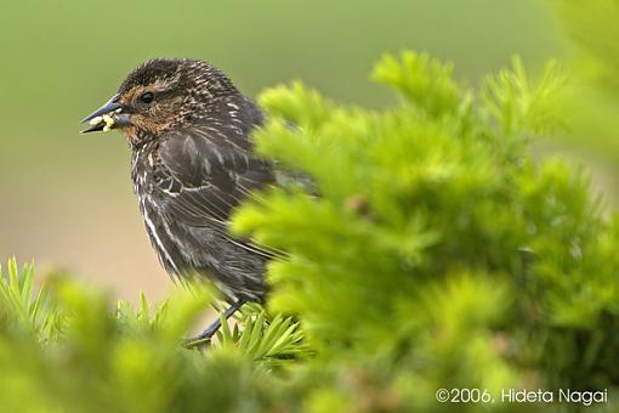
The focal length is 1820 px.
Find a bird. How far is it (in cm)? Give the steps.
Pixel: (194, 170)
Endpoints: (158, 58), (236, 309)
Apparent size = √((236 − 158)² + (309 − 58)²) = 263 px
True size ≈ 9.6 cm
Distance from the camera = focal length × true size ÷ apparent size = 1820 × 9.6 ÷ 263 = 66.4 cm
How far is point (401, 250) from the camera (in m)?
0.353
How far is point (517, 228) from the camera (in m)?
0.358
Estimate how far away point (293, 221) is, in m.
0.356
